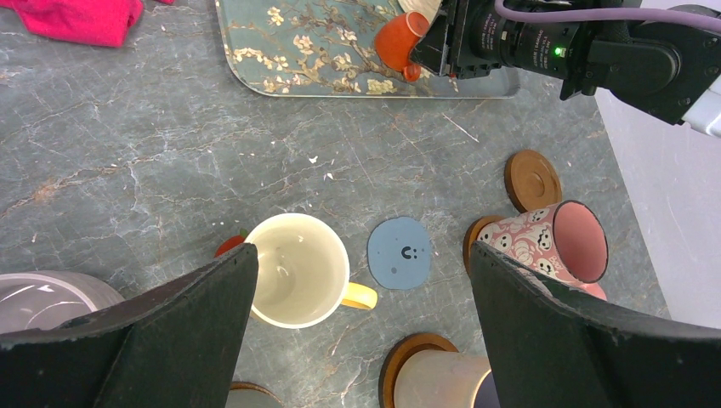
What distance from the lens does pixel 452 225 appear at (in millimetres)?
467

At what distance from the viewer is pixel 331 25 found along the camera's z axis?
453 millimetres

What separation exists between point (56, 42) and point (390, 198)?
0.350 metres

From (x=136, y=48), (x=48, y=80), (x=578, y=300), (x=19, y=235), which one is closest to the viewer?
(x=578, y=300)

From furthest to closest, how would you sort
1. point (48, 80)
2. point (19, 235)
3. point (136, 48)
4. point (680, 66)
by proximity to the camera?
point (136, 48) → point (48, 80) → point (19, 235) → point (680, 66)

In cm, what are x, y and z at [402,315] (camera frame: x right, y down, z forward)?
(4.0, 12.1, 40.3)

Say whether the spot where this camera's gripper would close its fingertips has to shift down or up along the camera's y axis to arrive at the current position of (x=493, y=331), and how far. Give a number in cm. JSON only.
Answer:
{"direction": "down", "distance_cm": 2.3}

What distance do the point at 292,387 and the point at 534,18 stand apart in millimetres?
380

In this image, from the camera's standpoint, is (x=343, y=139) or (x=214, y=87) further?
(x=343, y=139)

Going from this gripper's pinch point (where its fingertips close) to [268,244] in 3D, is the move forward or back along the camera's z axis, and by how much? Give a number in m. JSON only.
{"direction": "forward", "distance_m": 0.180}

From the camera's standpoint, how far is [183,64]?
365mm

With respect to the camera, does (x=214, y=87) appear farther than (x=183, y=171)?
Yes

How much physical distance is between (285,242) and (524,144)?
425mm

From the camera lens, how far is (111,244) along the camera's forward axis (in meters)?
0.301

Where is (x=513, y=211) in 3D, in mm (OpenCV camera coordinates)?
(209, 9, 523)

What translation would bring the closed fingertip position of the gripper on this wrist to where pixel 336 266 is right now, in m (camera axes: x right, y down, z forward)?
(-0.022, 0.029, 0.136)

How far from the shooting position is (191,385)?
0.304 ft

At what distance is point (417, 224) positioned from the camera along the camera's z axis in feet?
1.444

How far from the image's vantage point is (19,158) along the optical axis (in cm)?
28.8

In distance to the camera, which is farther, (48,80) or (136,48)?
(136,48)

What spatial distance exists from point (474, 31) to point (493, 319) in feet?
1.011

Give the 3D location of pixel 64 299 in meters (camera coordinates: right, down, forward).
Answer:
(-0.225, 0.070, 0.271)

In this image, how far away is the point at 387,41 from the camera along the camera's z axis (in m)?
0.452

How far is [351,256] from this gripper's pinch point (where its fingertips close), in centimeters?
24.8

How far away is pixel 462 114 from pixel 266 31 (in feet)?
0.927

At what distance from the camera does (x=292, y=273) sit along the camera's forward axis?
1.158ft

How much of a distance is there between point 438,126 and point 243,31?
26.6 cm
